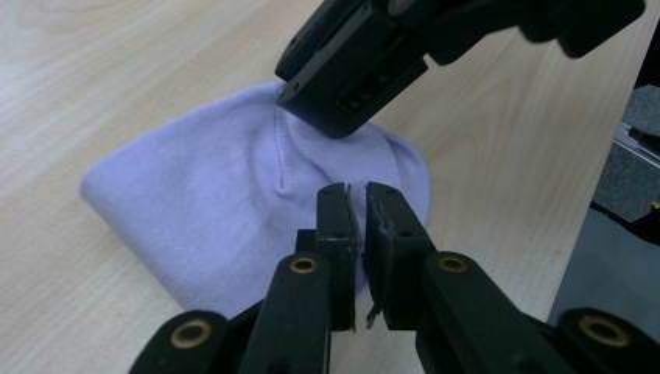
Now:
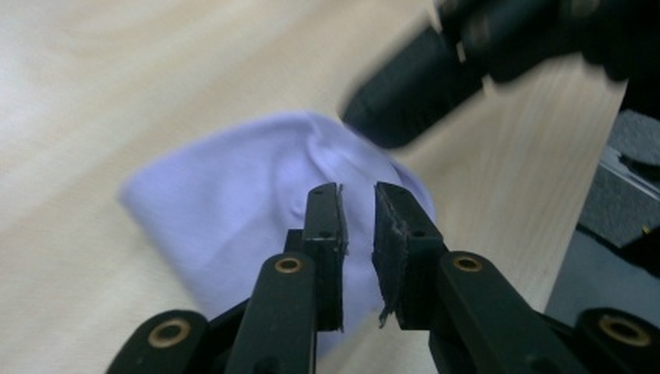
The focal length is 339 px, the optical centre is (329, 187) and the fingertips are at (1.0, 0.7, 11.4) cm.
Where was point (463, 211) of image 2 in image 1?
[469, 188]
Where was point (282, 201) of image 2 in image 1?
[263, 182]
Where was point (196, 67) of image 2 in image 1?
[178, 40]
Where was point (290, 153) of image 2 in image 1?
[267, 130]
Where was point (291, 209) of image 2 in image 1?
[275, 190]
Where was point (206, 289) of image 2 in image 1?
[184, 283]
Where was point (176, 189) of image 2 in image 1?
[142, 178]
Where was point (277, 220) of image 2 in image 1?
[259, 202]
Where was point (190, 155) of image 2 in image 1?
[156, 139]
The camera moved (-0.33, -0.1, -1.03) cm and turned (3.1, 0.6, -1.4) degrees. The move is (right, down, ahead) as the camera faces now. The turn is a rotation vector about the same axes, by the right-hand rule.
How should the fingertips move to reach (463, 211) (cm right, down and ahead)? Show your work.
Match in image 1: (469, 188)
Lens distortion: small
Corrected for the turn = (469, 188) rotated by (-3.1, -0.6, 1.4) degrees = (465, 210)
Disparity in x = 465 - 463 = 2 px, too small to triangulate
Depth ~ 16.3 cm
Right of the camera = (x - centre x) * depth / focal length = (463 - 329) * 16.3 / 339 = 6.4 cm
Down from the camera = (y - centre y) * depth / focal length = (211 - 187) * 16.3 / 339 = 1.2 cm
From the fingertips = (right, down, depth) - fingertips = (6.4, 1.2, 16.3) - (1.0, 0.7, 11.4) = (5.4, 0.5, 4.9) cm
Between the fingers? no
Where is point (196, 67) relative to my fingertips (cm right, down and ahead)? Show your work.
Match in image 1: (178, 40)
Lens distortion: small
Corrected for the turn = (178, 40) rotated by (-3.1, -0.6, 1.4) degrees = (180, 57)
Disparity in x = 180 - 196 = -16 px
Pixels from centre = 180 - 329 = -149 px
Depth = (focal length * move right - pixels from centre * move ahead) / disparity = (339 * (-0.33) - (-149) * (-1.03)) / (-16) = (-111.87 - 153.47) / (-16) = -265.34 / (-16) = 16.6 cm
Right of the camera = (x - centre x) * depth / focal length = (196 - 329) * 16.6 / 339 = -6.5 cm
Down from the camera = (y - centre y) * depth / focal length = (67 - 187) * 16.6 / 339 = -5.9 cm
From the fingertips = (right, down, depth) - fingertips = (-6.5, -5.9, 16.6) - (1.0, 0.7, 11.4) = (-7.5, -6.6, 5.2) cm
Between the fingers? no
